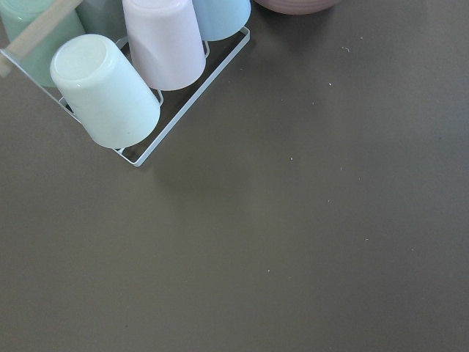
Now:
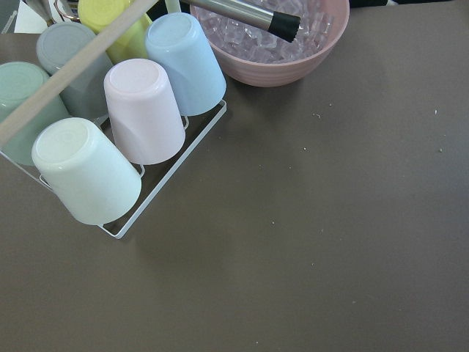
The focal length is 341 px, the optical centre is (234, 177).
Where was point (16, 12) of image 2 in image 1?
out of view
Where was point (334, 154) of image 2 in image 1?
[361, 91]
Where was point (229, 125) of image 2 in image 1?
[251, 56]
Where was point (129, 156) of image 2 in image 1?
[147, 80]
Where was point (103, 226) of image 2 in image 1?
[122, 153]
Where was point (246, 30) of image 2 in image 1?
out of view
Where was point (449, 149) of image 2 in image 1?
out of view
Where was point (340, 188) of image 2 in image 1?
[363, 127]
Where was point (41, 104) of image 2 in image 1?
[58, 18]
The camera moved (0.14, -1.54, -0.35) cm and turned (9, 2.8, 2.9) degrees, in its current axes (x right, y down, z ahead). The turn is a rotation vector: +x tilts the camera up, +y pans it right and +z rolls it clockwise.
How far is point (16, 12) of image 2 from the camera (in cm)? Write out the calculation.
Match in image 1: out of view, so can't triangulate
Estimated depth ≈ 58.3 cm
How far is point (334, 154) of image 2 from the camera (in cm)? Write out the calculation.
Match in image 1: (361, 91)
Lens distortion: small
Corrected for the turn = (361, 91) rotated by (-9, -2.8, -2.9) degrees = (336, 142)
Shift in y = 142 − 154 = -12 px
Pixels from centre = 142 − 177 = -35 px
Depth = (focal length × move down − pixels from centre × move ahead) ÷ shift = (341 × (-1.54) − (-35) × (-0.35)) ÷ (-12) = (-525.14 − 12.25) ÷ (-12) = -537.39 ÷ (-12) = 44.8 cm
